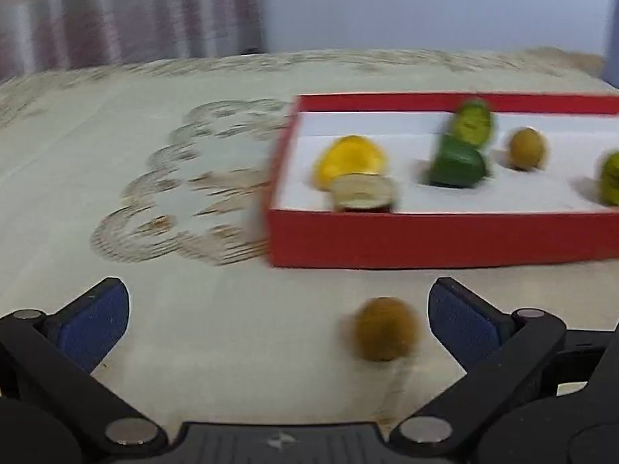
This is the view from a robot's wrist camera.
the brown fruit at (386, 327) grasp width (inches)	1
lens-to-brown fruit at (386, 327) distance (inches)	7
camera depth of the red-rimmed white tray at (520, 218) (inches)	9
